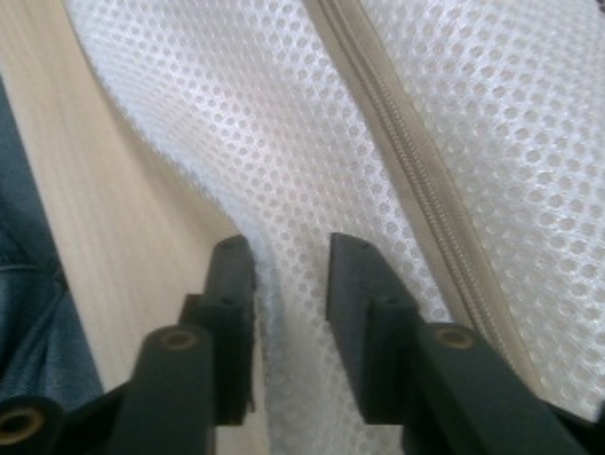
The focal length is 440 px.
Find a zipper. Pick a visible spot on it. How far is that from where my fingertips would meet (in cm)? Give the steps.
Where the fingertips would meet: pixel (286, 265), depth ≈ 11.2 cm
Zipper: pixel (439, 219), depth ≈ 9.4 cm
Ahead = object depth − fingertip depth = 9.4 − 11.2 = -1.8 cm
Right of the fingertips ≈ 3.2 cm
Down from the fingertips ≈ -1.1 cm
Straight-line distance = √(ahead² + right² + down²) = √((-1.8)² + 3.2² + (-1.1)²) = 3.8 cm
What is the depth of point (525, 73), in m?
0.094
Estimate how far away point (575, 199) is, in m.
0.090
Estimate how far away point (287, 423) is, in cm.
9.7
